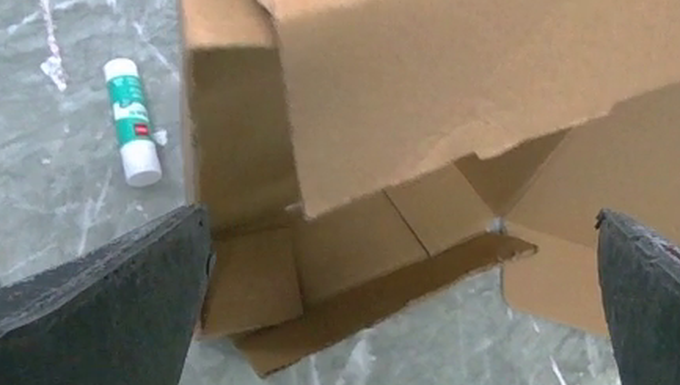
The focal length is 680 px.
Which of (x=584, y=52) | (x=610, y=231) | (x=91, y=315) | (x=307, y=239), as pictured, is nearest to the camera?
(x=91, y=315)

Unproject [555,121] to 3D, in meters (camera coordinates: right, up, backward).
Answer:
(0.070, 0.023, -0.214)

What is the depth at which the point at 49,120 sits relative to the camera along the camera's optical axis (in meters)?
0.431

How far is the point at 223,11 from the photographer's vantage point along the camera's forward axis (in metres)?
0.172

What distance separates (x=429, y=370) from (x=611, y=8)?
26.2cm

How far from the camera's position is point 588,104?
216 millimetres

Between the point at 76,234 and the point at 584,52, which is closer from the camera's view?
the point at 584,52

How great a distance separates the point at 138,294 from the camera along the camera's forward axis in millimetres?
120

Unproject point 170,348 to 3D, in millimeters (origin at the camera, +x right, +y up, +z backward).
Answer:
(-31, -29, -134)

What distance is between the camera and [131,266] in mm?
117

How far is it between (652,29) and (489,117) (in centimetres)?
6.6

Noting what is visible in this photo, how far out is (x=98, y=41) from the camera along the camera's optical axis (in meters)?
0.461

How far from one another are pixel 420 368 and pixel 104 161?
22.4cm

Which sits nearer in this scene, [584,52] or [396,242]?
[584,52]

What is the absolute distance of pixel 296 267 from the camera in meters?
0.409

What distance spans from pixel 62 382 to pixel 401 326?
32.8 cm

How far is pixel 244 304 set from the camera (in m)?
0.387

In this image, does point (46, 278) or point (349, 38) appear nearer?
point (46, 278)

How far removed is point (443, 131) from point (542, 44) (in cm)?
4.0

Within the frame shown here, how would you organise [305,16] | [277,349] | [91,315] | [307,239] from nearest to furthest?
1. [91,315]
2. [305,16]
3. [277,349]
4. [307,239]

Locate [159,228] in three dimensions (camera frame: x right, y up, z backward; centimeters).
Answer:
(-3.3, -0.6, -13.2)

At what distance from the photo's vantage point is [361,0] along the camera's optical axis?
0.549ft

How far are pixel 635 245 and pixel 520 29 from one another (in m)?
0.093
